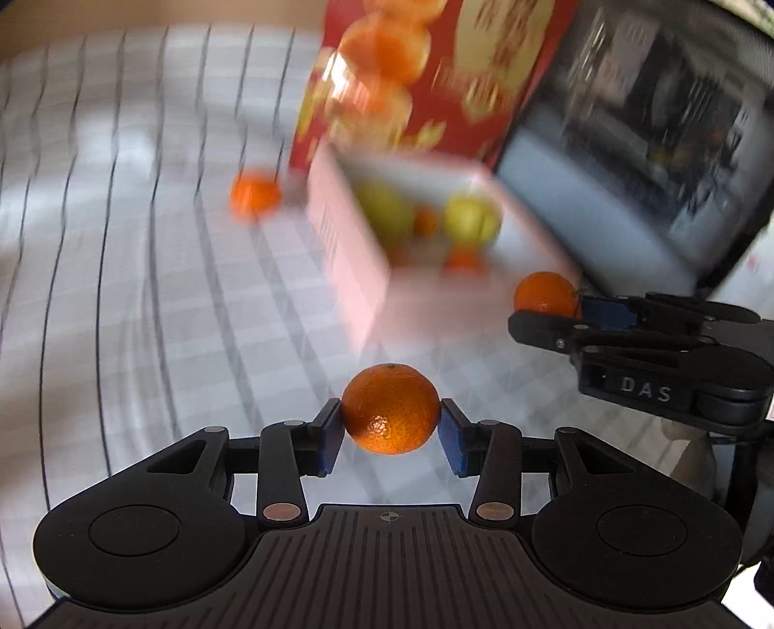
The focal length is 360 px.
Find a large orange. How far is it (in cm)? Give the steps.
Location: (391, 407)
Edges: (341, 408), (439, 408)
Size in the image = 439 - 341 = 98 px
Physical size ≈ 3.7 cm
Depth = focal length * physical size / size in the image = 360 * 3.7 / 98 = 13.6 cm
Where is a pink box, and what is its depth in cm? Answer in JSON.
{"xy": [404, 302], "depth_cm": 22.0}
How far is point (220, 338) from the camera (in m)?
0.22
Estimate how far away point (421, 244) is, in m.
0.36
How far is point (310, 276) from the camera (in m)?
0.29
